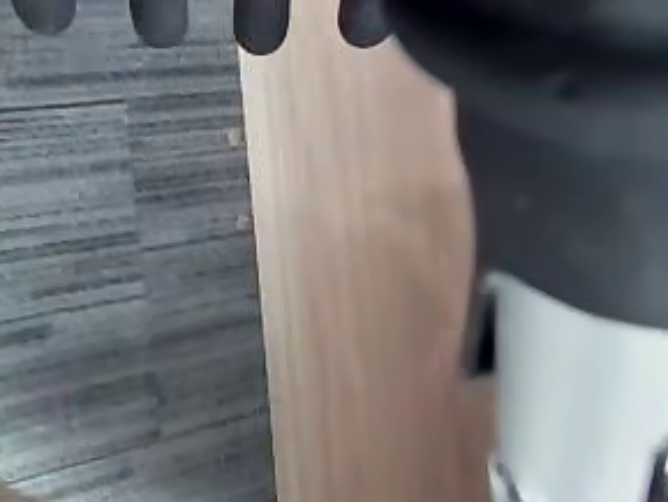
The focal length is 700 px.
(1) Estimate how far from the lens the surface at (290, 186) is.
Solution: About 63.1 centimetres.
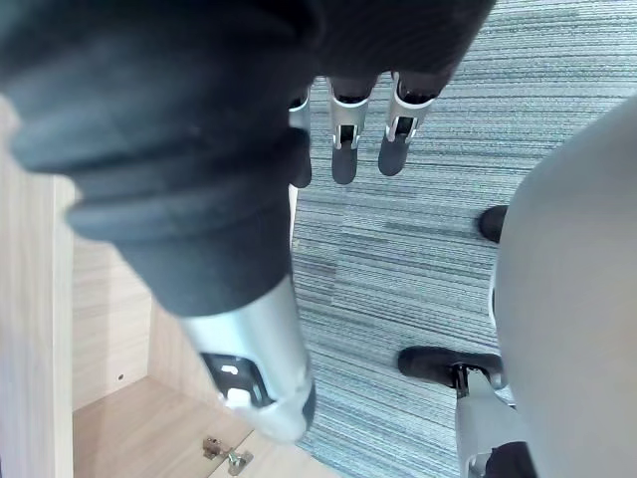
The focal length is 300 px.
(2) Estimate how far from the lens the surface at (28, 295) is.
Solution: About 30.8 centimetres.
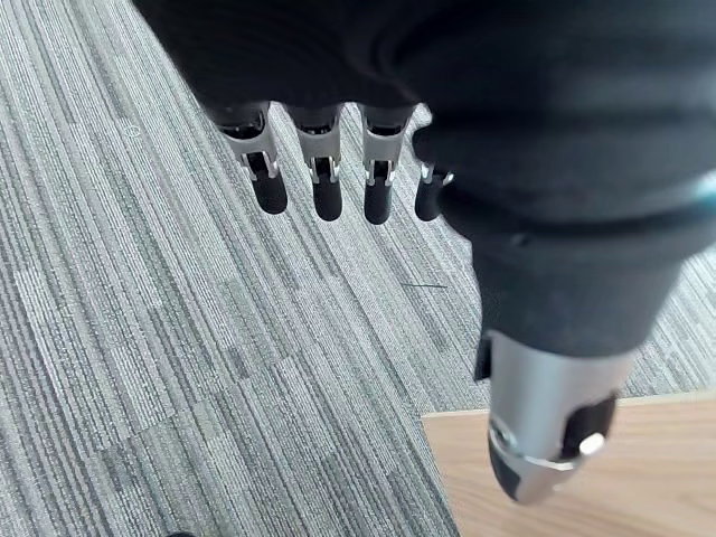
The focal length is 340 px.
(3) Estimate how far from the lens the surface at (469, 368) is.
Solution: About 64.1 centimetres.
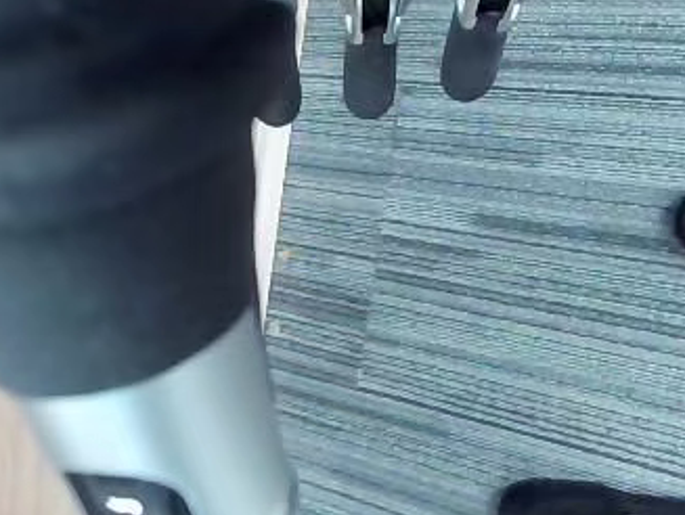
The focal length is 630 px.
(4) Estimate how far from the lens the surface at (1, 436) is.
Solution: About 74.1 centimetres.
